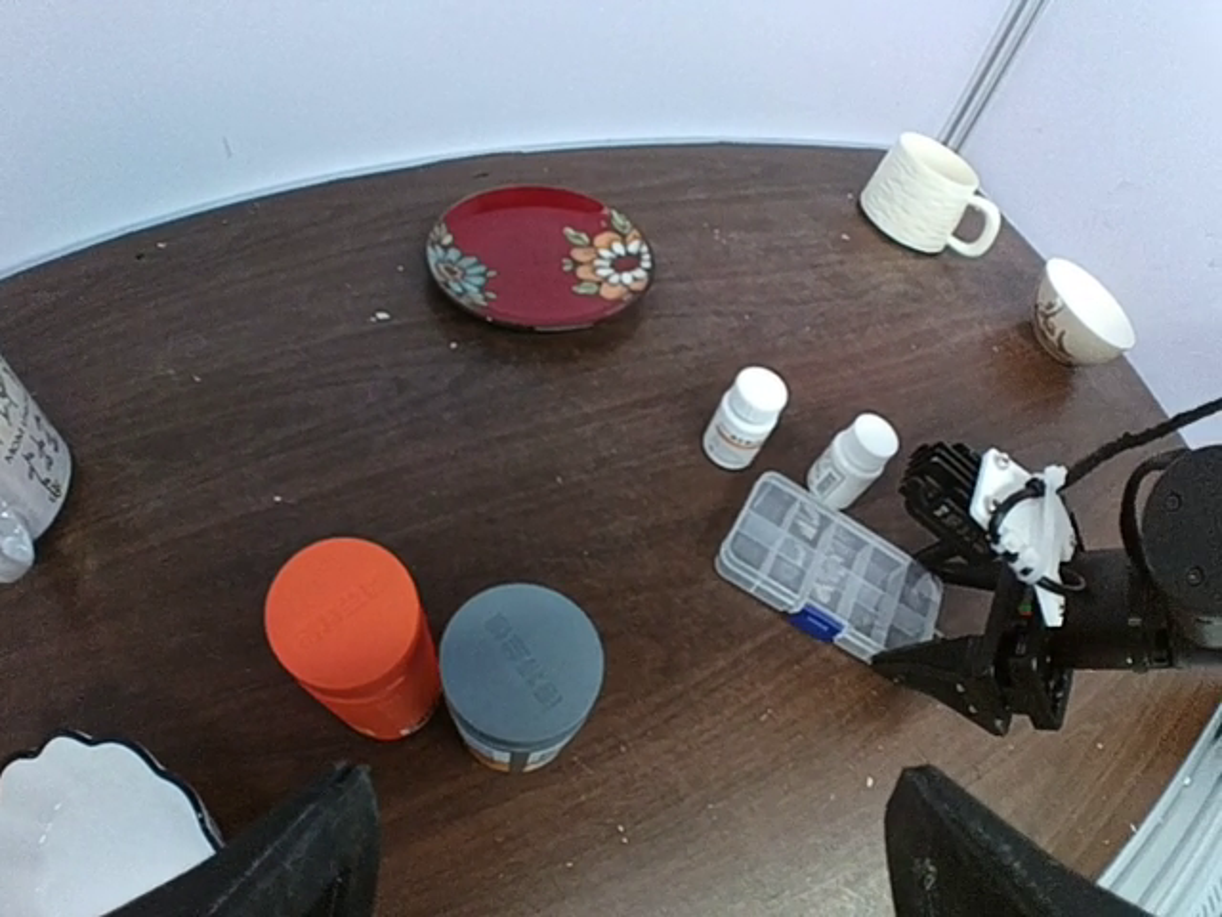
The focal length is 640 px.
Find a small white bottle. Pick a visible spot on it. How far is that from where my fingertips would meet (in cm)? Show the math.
Where the fingertips would meet: at (635, 811), depth ≈ 9.3 cm
Small white bottle: at (749, 411), depth ≈ 33.8 cm
Ahead = object depth - fingertip depth = 33.8 - 9.3 = 24.5 cm
Right of the fingertips ≈ 6.3 cm
Down from the fingertips ≈ -8.8 cm
Total distance = √(ahead² + right² + down²) = √(24.5² + 6.3² + (-8.8)²) = 26.8 cm
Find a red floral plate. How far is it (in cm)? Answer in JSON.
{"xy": [545, 258], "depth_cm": 43.3}
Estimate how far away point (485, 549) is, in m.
0.322
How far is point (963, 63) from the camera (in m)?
0.644
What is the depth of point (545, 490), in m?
0.347
